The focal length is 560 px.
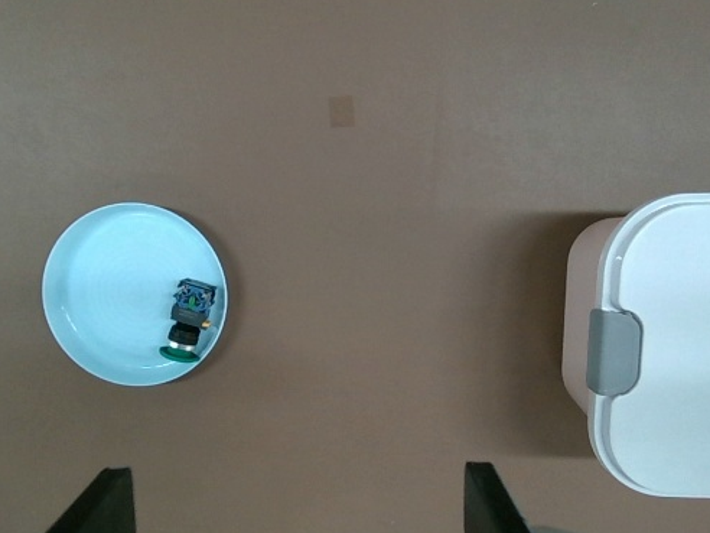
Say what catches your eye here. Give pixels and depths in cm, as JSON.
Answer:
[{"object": "box", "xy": [694, 344], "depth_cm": 42.8}]

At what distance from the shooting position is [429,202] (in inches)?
21.95

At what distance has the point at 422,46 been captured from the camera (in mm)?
538

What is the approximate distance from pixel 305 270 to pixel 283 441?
0.599 feet

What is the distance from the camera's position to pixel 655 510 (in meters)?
0.601

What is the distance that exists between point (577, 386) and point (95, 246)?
47.9cm

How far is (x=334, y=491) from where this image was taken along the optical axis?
0.595 metres

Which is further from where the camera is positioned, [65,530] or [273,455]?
[273,455]

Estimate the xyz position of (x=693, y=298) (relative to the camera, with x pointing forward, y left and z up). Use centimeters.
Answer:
(42.2, -25.2, -2.4)

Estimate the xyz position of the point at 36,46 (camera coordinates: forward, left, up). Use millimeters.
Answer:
(534, 312, 216)

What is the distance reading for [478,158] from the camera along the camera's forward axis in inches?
21.75

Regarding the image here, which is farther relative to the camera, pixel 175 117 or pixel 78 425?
pixel 78 425

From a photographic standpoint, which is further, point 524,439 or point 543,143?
point 524,439

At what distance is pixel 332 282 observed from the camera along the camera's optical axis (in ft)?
1.859

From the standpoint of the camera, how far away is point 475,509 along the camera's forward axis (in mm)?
136

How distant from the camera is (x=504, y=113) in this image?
547mm

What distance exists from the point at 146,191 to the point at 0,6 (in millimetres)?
226

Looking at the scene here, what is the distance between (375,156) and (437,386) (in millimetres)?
243
